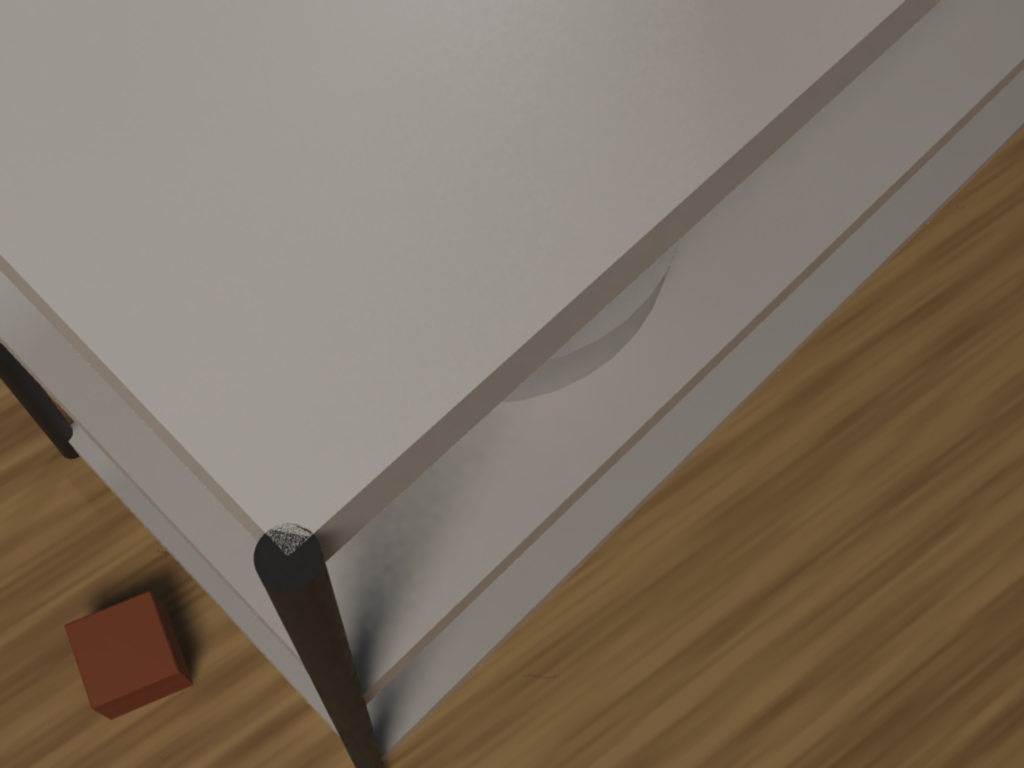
**does the block @ (128,655) sit further than 20 cm away from the lens
(yes/no)**
Yes.

**How far off is point (506,53) from the block @ (128,655)? No need to be exact.**
31 cm.

**How far away does point (527,596) sit from the point where this was shot? No need to be exact.**
47 cm.

